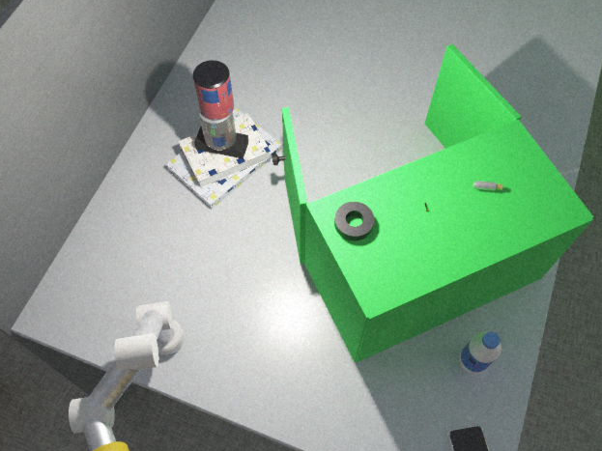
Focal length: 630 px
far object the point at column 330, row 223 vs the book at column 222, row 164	book at column 222, row 164
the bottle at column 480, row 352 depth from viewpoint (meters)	1.19
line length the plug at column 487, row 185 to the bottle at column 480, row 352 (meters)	0.31
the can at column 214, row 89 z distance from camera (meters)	1.25
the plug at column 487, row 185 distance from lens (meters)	1.16
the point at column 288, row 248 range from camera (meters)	1.42
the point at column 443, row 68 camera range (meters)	1.39
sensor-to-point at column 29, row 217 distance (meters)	1.26
